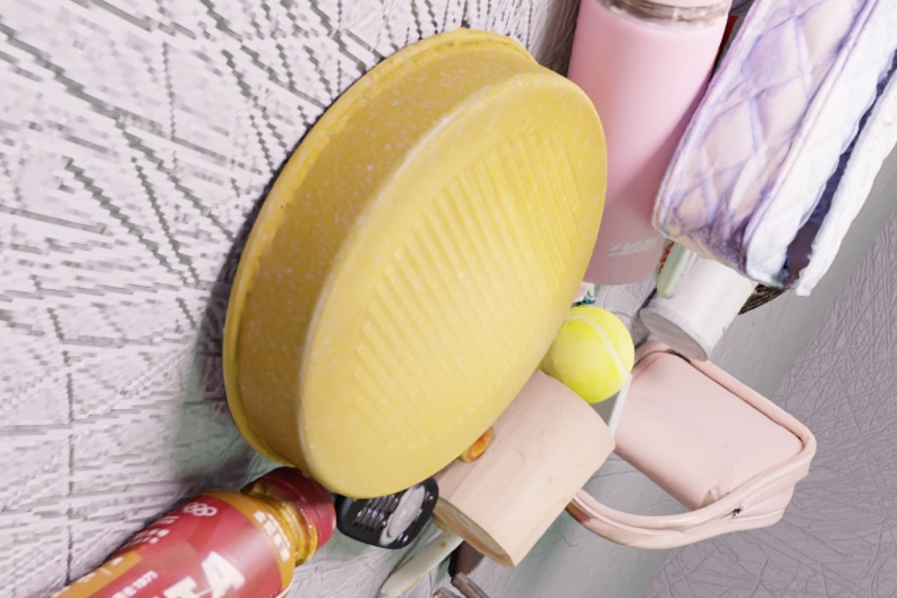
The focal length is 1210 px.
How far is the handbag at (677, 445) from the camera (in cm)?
103.5
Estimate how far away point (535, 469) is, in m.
0.76
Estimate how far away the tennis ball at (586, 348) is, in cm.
80.1
